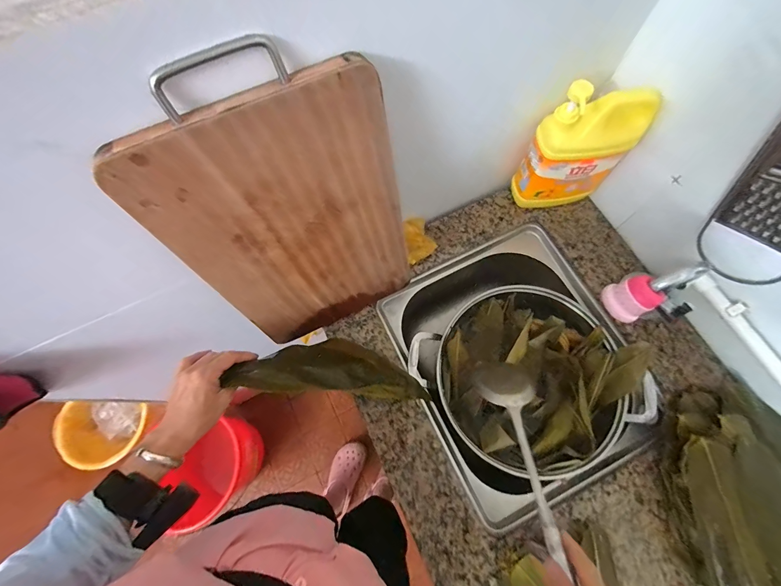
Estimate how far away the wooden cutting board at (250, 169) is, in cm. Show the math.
Endpoints: (93, 175), (395, 175)
Actual span ≈ 38.1 cm
Apparent span = 395 − 93 = 302 px
Focal length ≈ 330 px
Depth = focal length × actual span / apparent span = 330 × 38.1 / 302 = 41.6 cm
